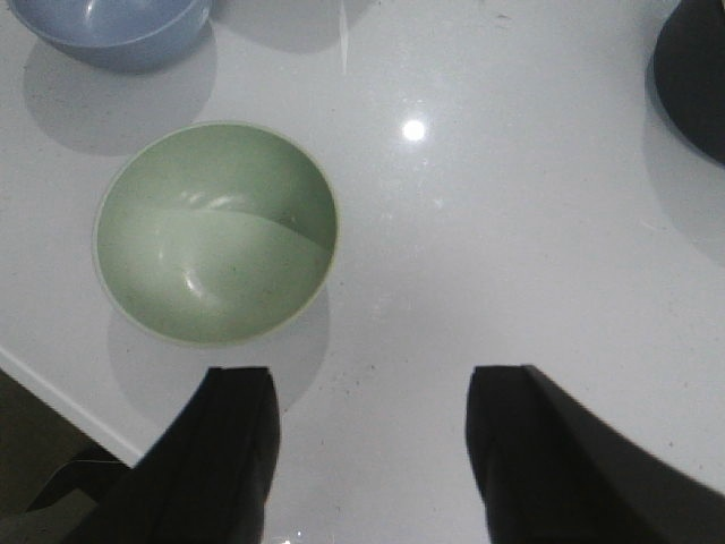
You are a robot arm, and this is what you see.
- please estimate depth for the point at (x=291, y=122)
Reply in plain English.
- Along the camera's viewing axis, the point at (x=291, y=122) is 39.3 cm out.
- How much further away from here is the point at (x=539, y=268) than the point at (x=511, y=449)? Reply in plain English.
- The additional distance from the camera to the point at (x=539, y=268), beyond the point at (x=511, y=449), is 27.5 cm.
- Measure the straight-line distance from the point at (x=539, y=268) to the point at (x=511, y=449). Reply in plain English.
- The point at (x=539, y=268) and the point at (x=511, y=449) sit about 29.2 cm from each other.
